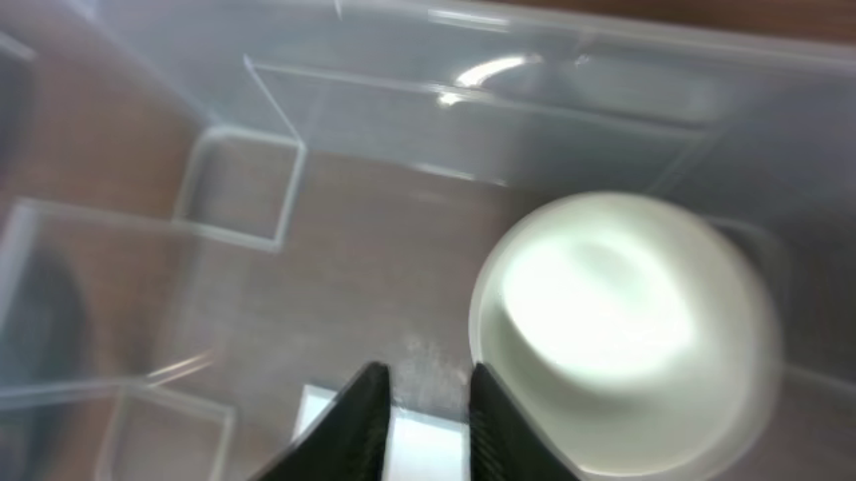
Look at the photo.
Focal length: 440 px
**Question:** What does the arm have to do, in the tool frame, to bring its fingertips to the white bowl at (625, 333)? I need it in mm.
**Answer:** Right 96 millimeters, down 57 millimeters and forward 100 millimeters.

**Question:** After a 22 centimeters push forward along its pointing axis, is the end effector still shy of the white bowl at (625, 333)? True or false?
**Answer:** False.

